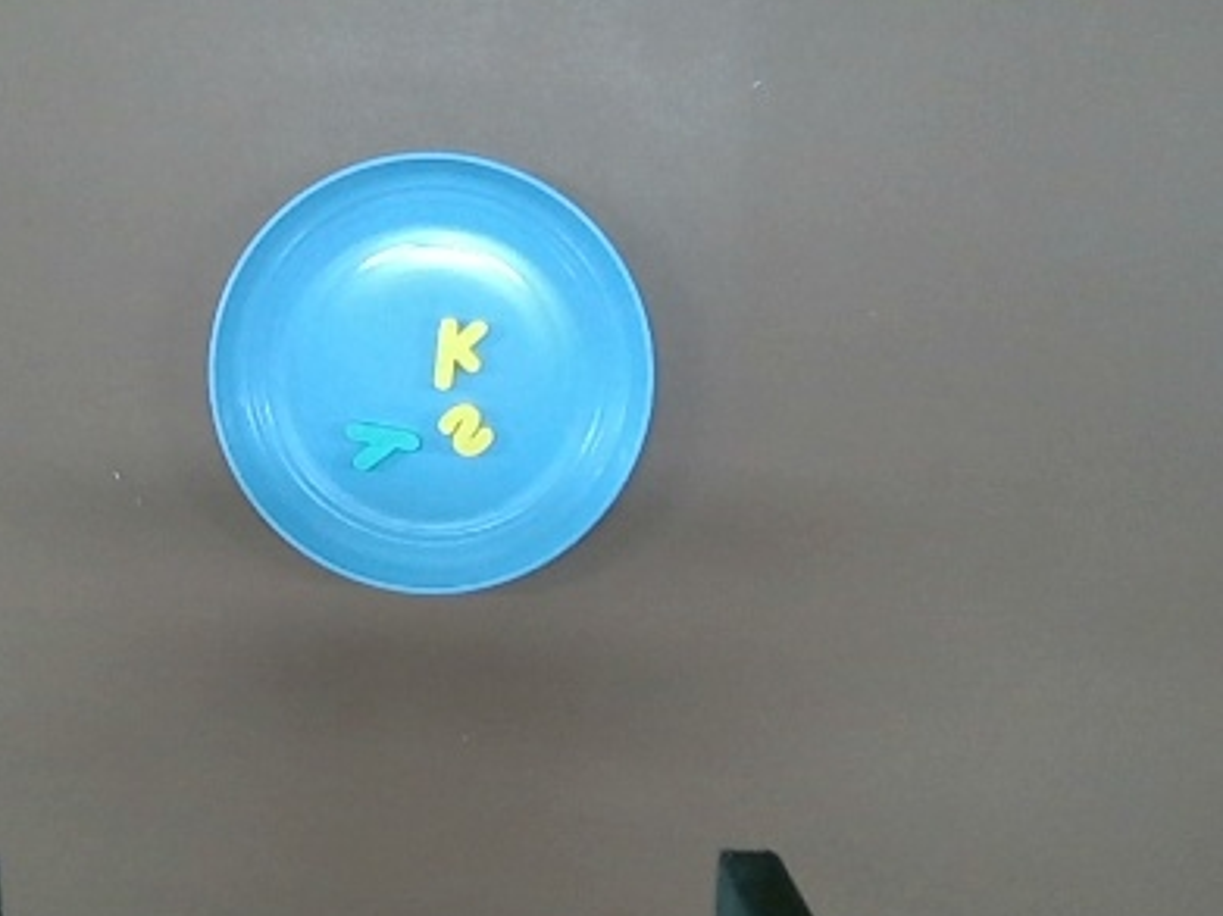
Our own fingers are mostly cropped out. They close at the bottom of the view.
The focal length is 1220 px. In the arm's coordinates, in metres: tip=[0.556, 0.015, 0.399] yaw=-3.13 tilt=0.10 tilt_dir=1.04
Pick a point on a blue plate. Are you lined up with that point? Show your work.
Blue plate: pixel (433, 329)
Going straight down, the gripper lands at: (461, 405)
Error right in the picture ≈ -0.013 m
Error up in the picture ≈ 0.035 m
Picture right, in the arm's axes = (cos(yaw), sin(yaw)) = (cos(-3.13), sin(-3.13)) = (-1.000, -0.012)
Picture up, in the arm's axes = (-sin(yaw), cos(yaw)) = (0.012, -1.000)
Move = error right · picture right + error up · picture up = -0.013 · (-1.000, -0.012) + 0.035 · (0.012, -1.000) = (0.013, -0.035) m
New position = tip + move = (0.556, 0.015) + (0.013, -0.035) = (0.569, -0.020) m
Distance to move = √(0.013² + (-0.035)²) = 0.037 m
Lined up (within 0.02 m)? 0.037 ≥ 0.02, so no
